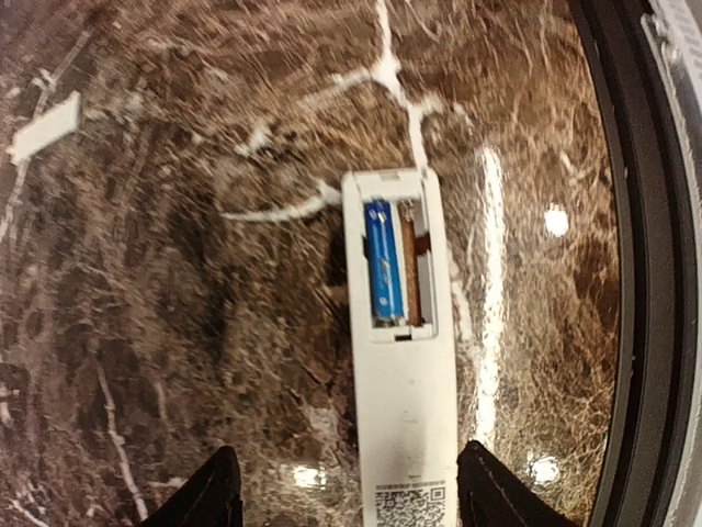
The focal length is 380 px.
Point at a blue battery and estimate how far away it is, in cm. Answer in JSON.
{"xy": [386, 293], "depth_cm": 12.7}
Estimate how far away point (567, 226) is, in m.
0.14
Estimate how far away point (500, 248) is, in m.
0.15
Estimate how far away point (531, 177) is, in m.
0.15
